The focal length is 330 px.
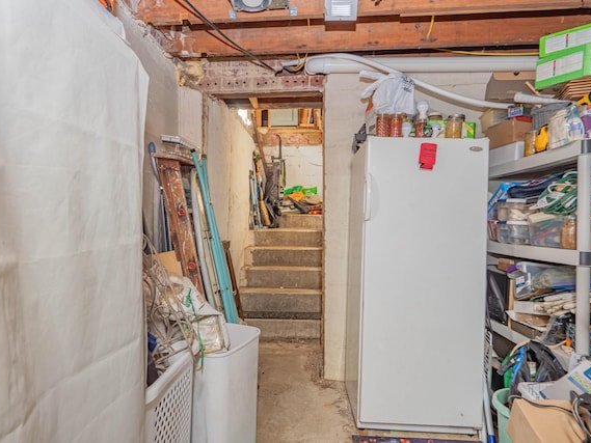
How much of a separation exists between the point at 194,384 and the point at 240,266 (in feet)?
7.24

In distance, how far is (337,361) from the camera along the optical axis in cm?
238

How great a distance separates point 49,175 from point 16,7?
28cm

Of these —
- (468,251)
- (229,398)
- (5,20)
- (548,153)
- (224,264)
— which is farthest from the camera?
(224,264)

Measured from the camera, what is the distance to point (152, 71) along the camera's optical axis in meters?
1.82

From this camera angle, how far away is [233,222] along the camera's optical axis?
3.17 metres

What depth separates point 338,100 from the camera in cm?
232

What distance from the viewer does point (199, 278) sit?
187 centimetres

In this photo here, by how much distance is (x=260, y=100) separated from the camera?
9.03 ft

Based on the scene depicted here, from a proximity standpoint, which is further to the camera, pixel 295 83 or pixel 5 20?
pixel 295 83

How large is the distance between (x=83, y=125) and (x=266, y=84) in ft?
6.17

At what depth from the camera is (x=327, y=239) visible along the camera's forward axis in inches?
93.7

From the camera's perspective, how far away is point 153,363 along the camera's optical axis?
43.5 inches

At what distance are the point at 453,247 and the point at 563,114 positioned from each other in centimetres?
77

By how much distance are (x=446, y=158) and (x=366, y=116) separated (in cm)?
63

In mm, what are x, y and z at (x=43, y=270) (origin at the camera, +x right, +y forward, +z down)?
(-471, 599, 91)

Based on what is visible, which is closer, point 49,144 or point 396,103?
point 49,144

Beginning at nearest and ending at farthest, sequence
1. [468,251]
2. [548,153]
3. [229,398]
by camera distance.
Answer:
[229,398] < [548,153] < [468,251]

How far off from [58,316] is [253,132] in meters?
4.33

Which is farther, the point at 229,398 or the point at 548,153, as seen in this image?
the point at 548,153

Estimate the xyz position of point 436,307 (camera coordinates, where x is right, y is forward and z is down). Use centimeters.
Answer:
(78, 181, 47)

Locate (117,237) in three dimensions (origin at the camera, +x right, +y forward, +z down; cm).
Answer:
(-45, 81, 4)

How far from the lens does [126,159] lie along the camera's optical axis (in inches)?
33.2
